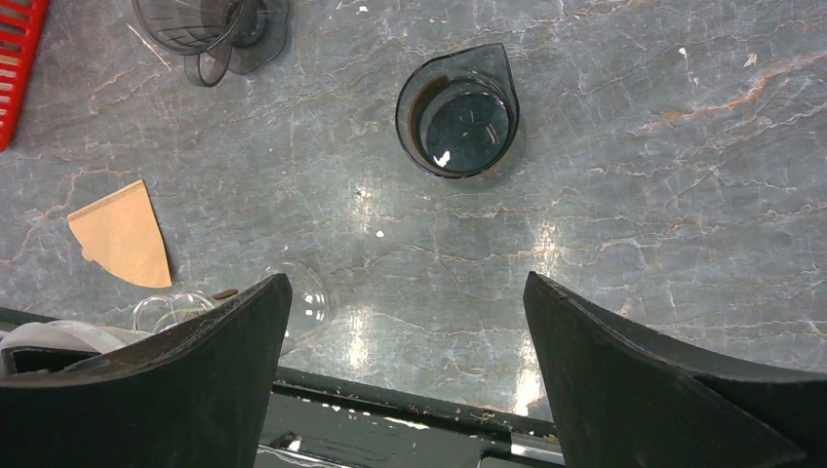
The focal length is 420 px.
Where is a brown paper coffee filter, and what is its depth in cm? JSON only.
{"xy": [113, 226], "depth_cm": 46.0}
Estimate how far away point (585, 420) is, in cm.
9.8
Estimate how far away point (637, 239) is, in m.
0.347
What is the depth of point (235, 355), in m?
0.102
